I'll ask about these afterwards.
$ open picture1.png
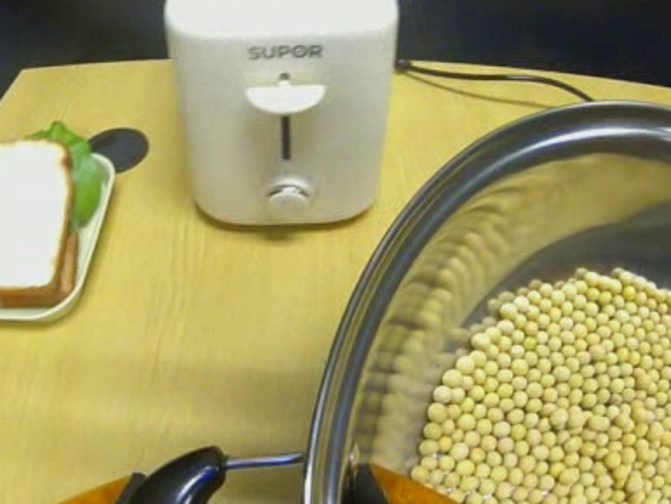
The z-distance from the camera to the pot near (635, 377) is 20.6 cm.
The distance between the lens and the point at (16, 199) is 25.1 cm.
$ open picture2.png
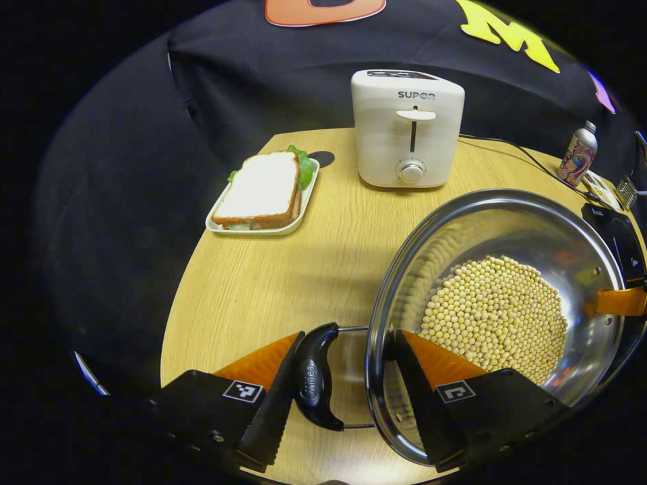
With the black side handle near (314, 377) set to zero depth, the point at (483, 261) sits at 7.1 cm.
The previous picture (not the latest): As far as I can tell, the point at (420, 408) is 19.4 cm from the camera.
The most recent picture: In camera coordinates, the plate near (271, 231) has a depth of 23.0 cm.
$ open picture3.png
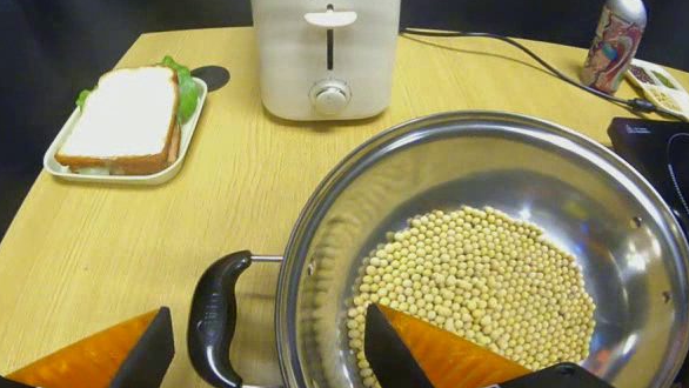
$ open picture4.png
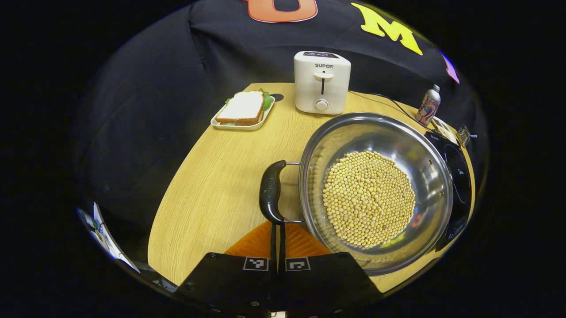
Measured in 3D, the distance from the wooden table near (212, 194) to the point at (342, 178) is 21.6 cm.
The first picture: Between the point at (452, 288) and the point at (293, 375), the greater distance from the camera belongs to the point at (293, 375).
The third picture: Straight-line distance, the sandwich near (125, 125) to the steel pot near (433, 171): 24.7 cm.
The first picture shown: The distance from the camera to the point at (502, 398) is 20.1 cm.
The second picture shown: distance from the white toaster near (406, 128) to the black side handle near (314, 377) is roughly 25.4 cm
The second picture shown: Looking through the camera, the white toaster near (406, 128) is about 18.5 cm away.
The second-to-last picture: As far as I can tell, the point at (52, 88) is 50.6 cm from the camera.
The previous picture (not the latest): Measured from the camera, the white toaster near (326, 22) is 25.0 cm away.
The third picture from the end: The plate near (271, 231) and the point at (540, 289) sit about 29.8 cm from each other.
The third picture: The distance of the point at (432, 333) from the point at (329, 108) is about 24.3 cm.
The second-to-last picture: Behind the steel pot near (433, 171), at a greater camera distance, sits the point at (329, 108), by 6.6 cm.
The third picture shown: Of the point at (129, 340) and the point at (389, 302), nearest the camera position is the point at (129, 340).
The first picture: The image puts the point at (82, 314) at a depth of 24.2 cm.
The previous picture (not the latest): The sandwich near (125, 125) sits 27.0 cm from the camera.
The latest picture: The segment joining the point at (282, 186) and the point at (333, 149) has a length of 10.5 cm.
